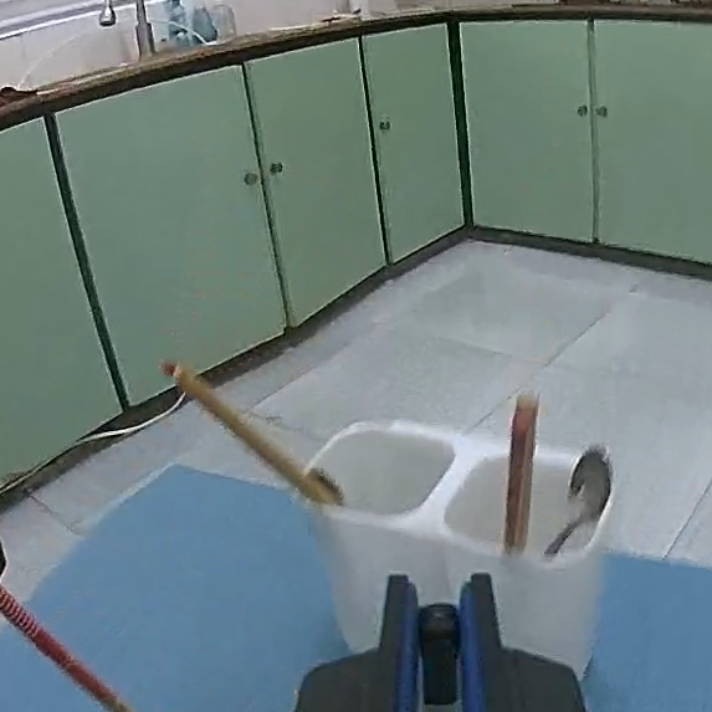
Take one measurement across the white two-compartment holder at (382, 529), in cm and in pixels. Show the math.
Actual size ~ 14.0 cm
Edge pixels: (313, 526), (603, 568)
Size in pixels = sqrt((603 - 313)**2 + (568 - 526)**2) = 293 px
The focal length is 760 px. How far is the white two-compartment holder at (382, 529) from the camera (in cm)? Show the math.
Depth = focal length * actual size / size in pixels = 760 * 14.0 / 293 = 36.3 cm
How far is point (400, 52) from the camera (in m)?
2.00
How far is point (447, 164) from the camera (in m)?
2.33
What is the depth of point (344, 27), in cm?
180.3
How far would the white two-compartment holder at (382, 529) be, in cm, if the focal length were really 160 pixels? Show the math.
Depth = focal length * actual size / size in pixels = 160 * 14.0 / 293 = 7.6 cm
